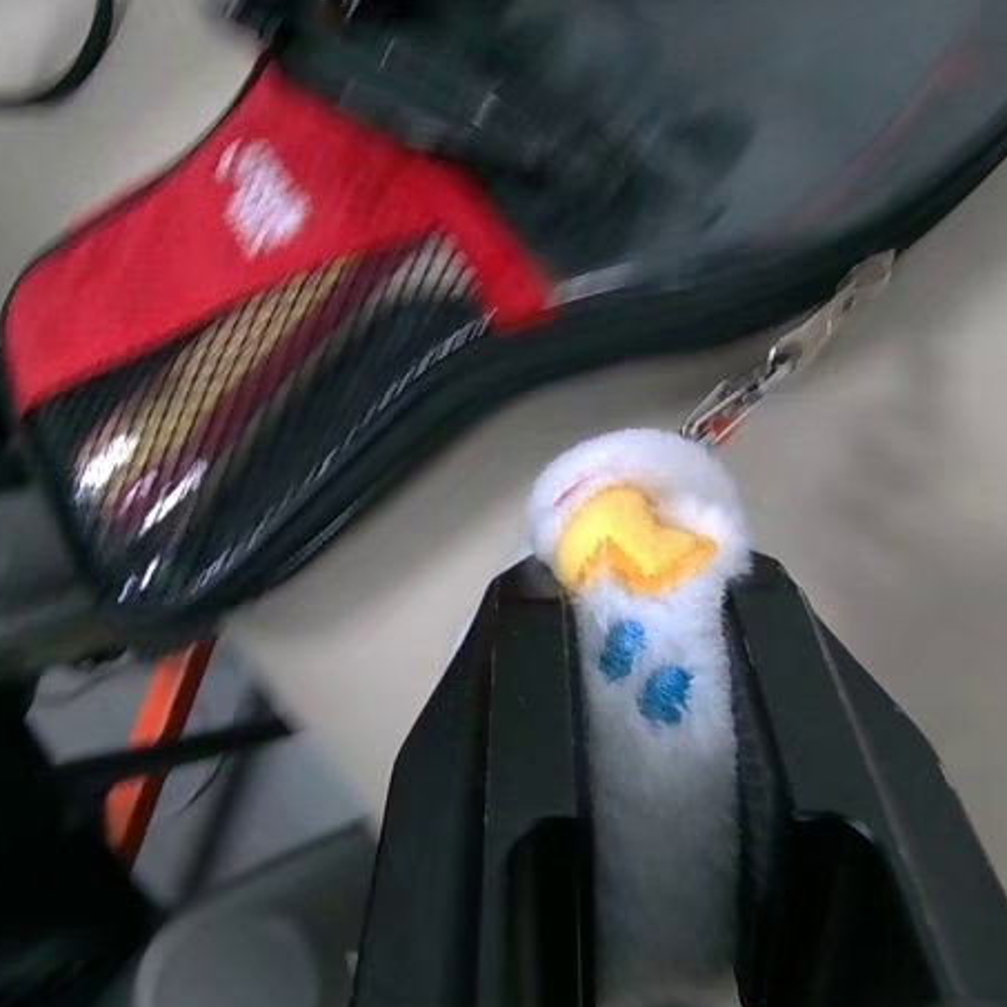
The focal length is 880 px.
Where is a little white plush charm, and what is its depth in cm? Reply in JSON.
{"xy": [641, 610], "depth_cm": 7.5}
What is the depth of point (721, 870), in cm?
6.7
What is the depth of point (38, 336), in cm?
22.2
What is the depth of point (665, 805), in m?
0.07
